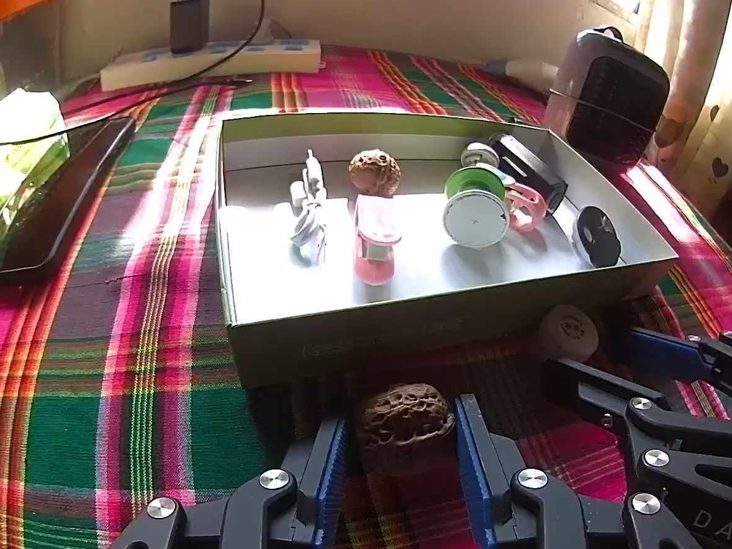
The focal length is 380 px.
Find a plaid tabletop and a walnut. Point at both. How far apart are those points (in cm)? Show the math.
Plaid tabletop: at (110, 415), depth ≈ 10.6 cm
Walnut: at (405, 433), depth ≈ 10.6 cm
Gap in the image plane ≈ 10.7 cm
Depth gap = 10.6 - 10.6 = 0.0 cm
Distance = sqrt(gap in the image plane^2 + depth gap^2) = sqrt(10.7^2 + 0.0^2) = 10.7 cm
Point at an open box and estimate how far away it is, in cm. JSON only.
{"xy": [377, 334], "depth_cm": 13.0}
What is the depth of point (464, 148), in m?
0.252
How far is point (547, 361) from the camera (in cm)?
14.1
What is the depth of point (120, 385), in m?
0.114
